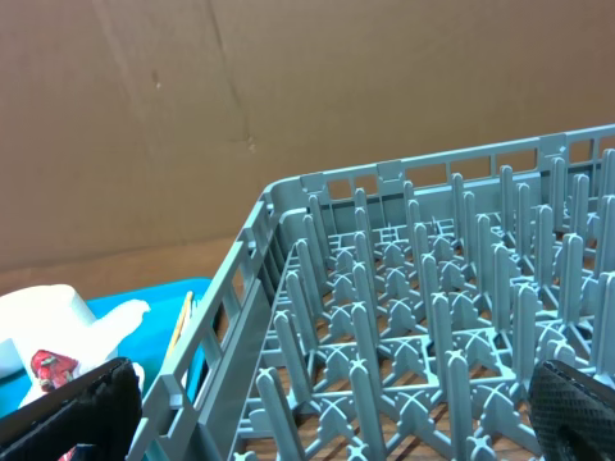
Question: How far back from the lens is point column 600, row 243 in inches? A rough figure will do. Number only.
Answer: 13

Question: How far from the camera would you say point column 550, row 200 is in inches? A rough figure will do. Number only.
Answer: 18

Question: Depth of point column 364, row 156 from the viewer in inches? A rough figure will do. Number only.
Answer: 23

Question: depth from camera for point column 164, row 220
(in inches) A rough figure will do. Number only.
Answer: 26

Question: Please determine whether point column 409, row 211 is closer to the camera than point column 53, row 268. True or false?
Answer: True

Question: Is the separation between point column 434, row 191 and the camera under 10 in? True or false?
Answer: False

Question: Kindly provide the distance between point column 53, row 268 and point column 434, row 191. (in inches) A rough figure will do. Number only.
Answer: 25

